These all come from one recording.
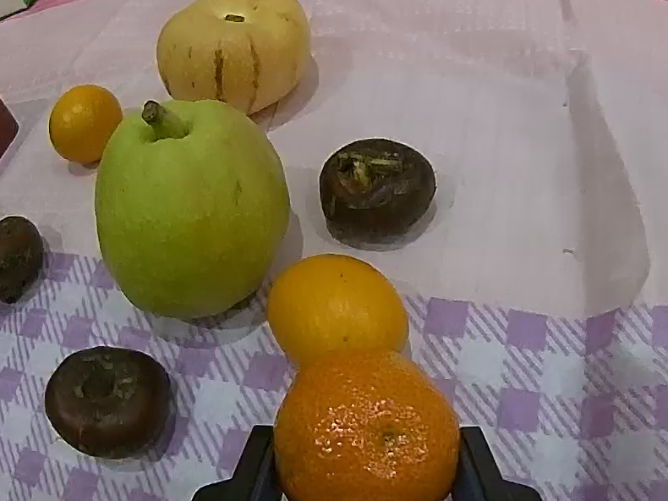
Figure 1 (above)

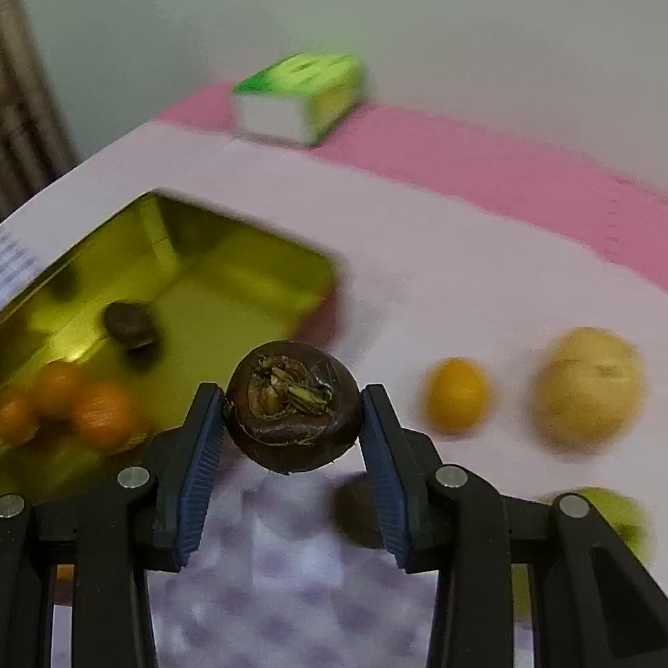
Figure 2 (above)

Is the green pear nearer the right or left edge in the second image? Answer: right
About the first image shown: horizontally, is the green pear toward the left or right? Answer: left
